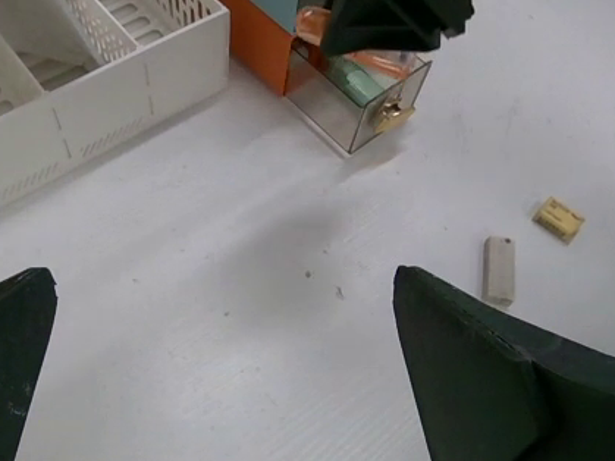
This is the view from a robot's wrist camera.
**Question:** Would cropping away the right half of the photo leave the white eraser block @ [499, 248] in it?
**Answer:** No

**Question:** If we cropped this photo down to only its right half, would the white eraser block @ [499, 248] still be in it?
**Answer:** Yes

